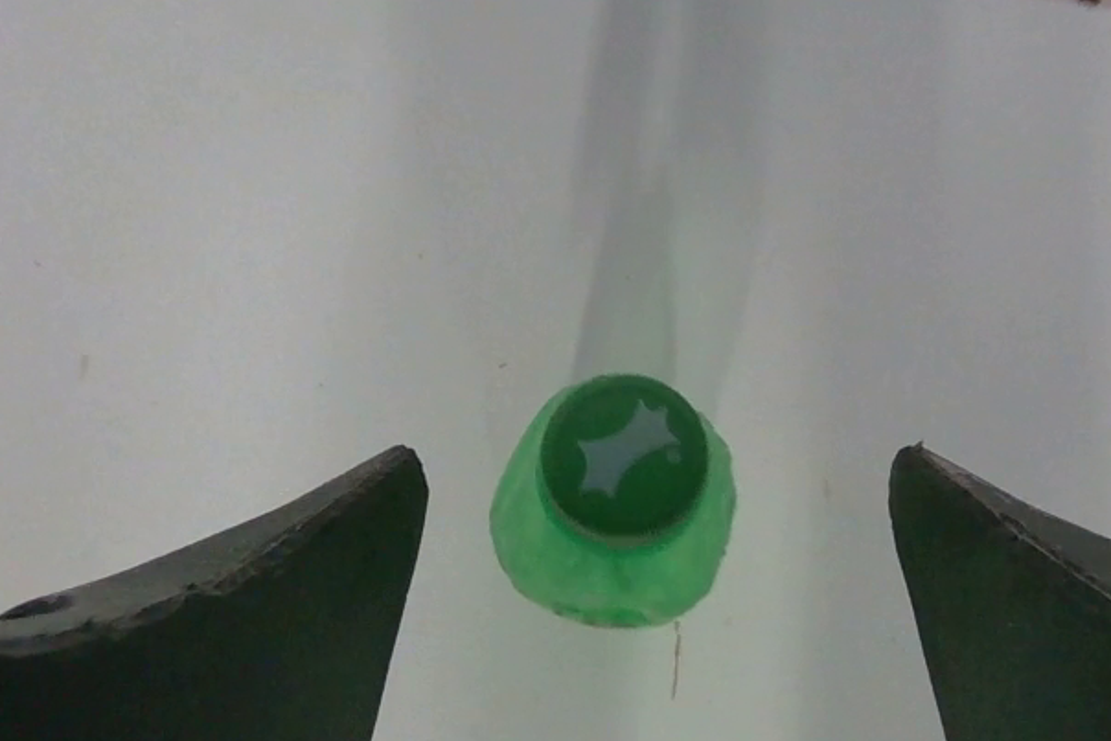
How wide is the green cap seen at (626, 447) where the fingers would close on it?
Something like 1.1 in.
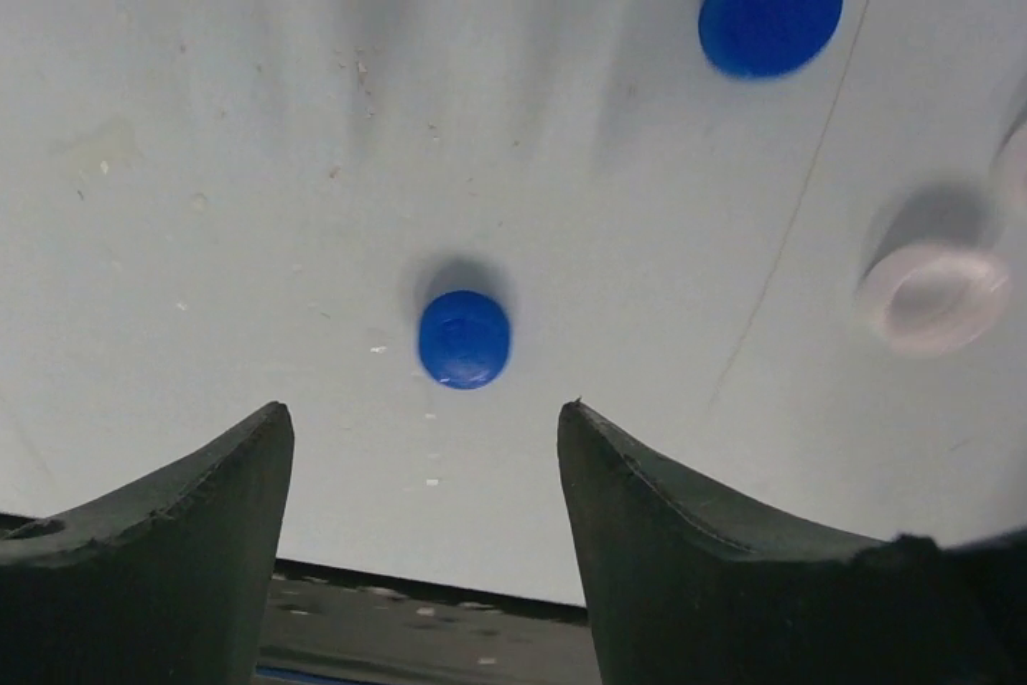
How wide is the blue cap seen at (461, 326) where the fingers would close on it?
Something like 1.1 in.
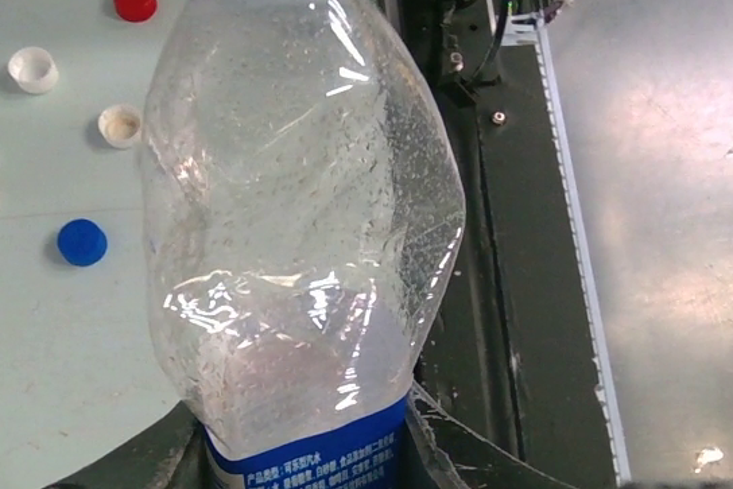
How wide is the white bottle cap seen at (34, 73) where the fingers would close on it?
Something like 1.2 in.
